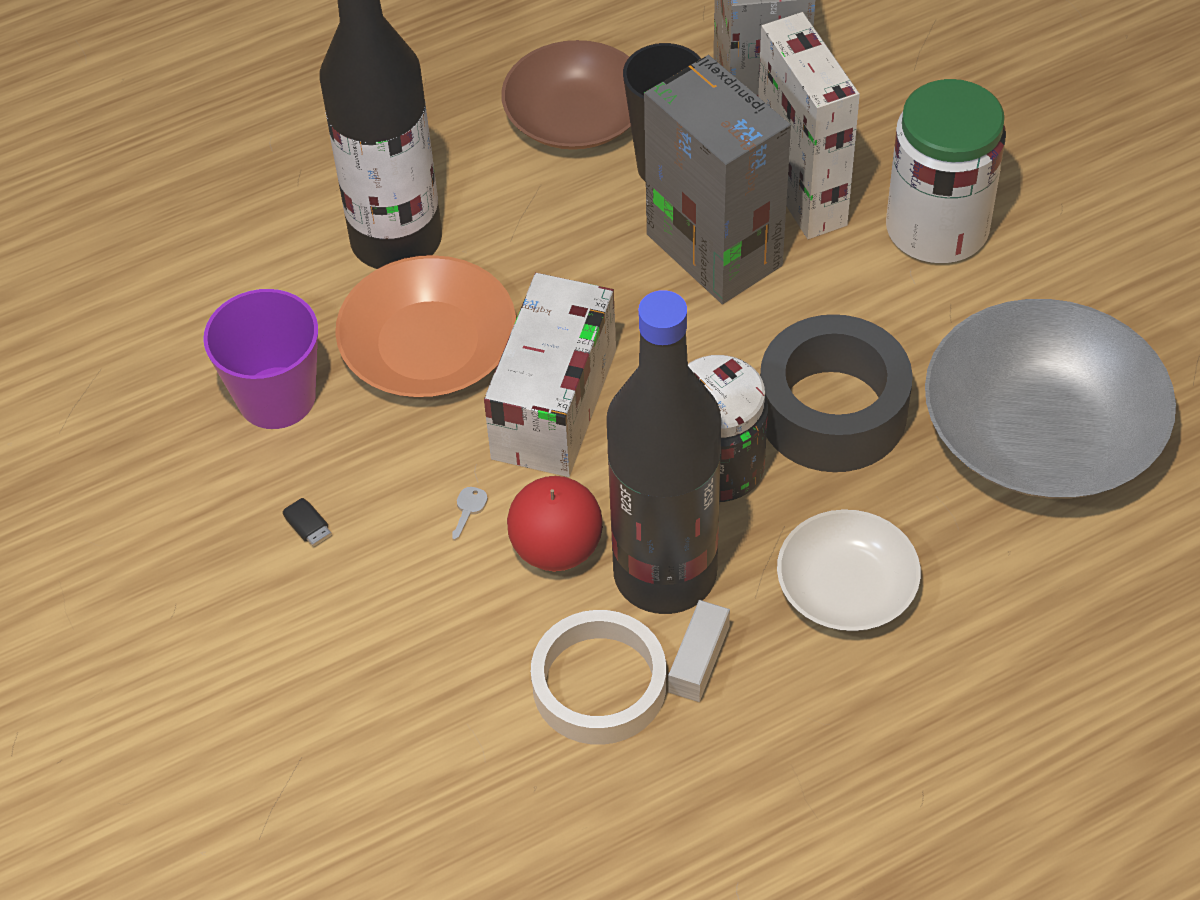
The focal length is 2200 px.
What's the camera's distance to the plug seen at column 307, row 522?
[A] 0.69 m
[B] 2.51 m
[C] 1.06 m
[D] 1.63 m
[D]

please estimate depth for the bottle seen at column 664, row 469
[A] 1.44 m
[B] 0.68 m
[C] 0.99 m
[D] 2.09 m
[A]

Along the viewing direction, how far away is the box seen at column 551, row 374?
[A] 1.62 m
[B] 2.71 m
[A]

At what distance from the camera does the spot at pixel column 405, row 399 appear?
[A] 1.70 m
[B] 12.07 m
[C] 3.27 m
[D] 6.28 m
[A]

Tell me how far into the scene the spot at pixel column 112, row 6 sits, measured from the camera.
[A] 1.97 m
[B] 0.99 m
[A]

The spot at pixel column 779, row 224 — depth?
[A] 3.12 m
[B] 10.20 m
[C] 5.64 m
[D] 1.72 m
[D]

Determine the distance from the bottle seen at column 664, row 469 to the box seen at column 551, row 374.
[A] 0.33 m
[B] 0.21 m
[B]

